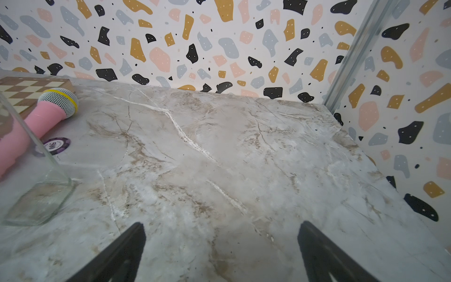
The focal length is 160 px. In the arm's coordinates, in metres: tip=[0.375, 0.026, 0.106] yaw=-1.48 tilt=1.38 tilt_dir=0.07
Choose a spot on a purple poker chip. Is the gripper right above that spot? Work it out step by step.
Purple poker chip: at (56, 145)
Spot straight below the gripper: (214, 278)
Error right in the picture ≈ -0.259 m
Error up in the picture ≈ 0.148 m
Picture right, in the arm's axes = (cos(yaw), sin(yaw)) = (cos(-1.48), sin(-1.48)) = (0.091, -0.996)
Picture up, in the arm's axes = (-sin(yaw), cos(yaw)) = (0.996, 0.091)
Move = error right × picture right + error up × picture up = -0.259 × (0.091, -0.996) + 0.148 × (0.996, 0.091) = (0.124, 0.271) m
Goal = tip + move = (0.375, 0.026) + (0.124, 0.271) = (0.499, 0.297) m
Length of the move = √(0.124² + 0.271²) = 0.298 m
Lined up (within 0.02 m)? 0.298 ≥ 0.02, so no
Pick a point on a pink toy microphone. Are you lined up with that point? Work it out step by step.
Pink toy microphone: at (48, 109)
Spot straight below the gripper: (214, 278)
Error right in the picture ≈ -0.288 m
Error up in the picture ≈ 0.191 m
Picture right, in the arm's axes = (cos(yaw), sin(yaw)) = (cos(-1.48), sin(-1.48)) = (0.091, -0.996)
Picture up, in the arm's axes = (-sin(yaw), cos(yaw)) = (0.996, 0.091)
Move = error right × picture right + error up × picture up = -0.288 × (0.091, -0.996) + 0.191 × (0.996, 0.091) = (0.164, 0.304) m
Goal = tip + move = (0.375, 0.026) + (0.164, 0.304) = (0.539, 0.330) m
Length of the move = √(0.164² + 0.304²) = 0.345 m
Lined up (within 0.02 m)? 0.345 ≥ 0.02, so no
